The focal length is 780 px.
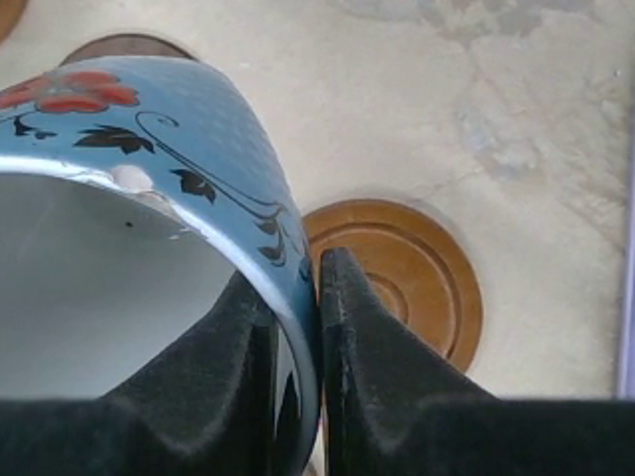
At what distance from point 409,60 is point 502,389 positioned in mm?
167

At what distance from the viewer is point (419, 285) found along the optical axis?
374 mm

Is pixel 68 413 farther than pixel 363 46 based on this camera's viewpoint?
No

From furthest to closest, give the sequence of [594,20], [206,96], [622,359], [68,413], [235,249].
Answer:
[622,359] → [594,20] → [206,96] → [235,249] → [68,413]

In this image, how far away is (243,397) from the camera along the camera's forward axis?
3.19 inches

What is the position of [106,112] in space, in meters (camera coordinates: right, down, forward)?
(-0.033, -0.019, 0.119)

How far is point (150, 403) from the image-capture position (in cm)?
7.8

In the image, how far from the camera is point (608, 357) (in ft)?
1.27

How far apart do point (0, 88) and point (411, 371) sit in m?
0.33

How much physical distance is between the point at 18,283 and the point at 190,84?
0.200 feet

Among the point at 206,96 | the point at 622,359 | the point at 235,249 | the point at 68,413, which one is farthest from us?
the point at 622,359

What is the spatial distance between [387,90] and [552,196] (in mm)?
93

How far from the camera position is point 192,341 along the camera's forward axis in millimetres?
98

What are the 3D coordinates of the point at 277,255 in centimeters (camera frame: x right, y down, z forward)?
(-0.6, 0.2, 11.5)

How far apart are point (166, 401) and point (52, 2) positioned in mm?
326

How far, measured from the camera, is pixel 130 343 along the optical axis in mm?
180

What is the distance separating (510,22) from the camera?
356mm

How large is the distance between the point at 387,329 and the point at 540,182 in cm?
28.8

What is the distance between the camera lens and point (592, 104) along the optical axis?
1.192 ft

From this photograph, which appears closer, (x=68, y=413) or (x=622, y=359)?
(x=68, y=413)

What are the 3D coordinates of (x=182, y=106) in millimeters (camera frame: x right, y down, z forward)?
(-24, -23, 135)

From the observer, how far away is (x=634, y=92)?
361 millimetres

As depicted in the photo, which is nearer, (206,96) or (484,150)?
(206,96)
